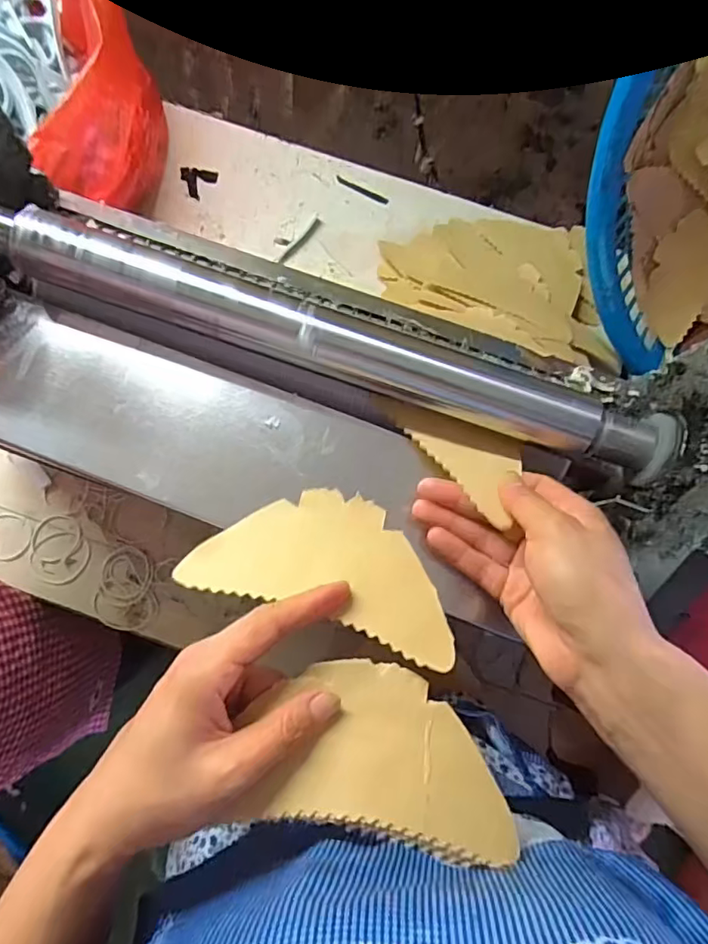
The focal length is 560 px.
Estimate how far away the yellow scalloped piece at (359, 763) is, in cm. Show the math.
Edge pixels: (241, 802), (520, 856)
Actual size ≈ 14.3 cm
Apparent size = √((520 − 241)² + (856 − 802)²) = 284 px
Depth = focal length × actual size / apparent size = 560 × 14.3 / 284 = 28.2 cm
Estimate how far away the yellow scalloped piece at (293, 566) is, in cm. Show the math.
Edge pixels: (177, 564), (456, 658)
Actual size ≈ 16.4 cm
Apparent size = √((456 − 177)² + (658 − 564)²) = 294 px
Depth = focal length × actual size / apparent size = 560 × 16.4 / 294 = 31.2 cm
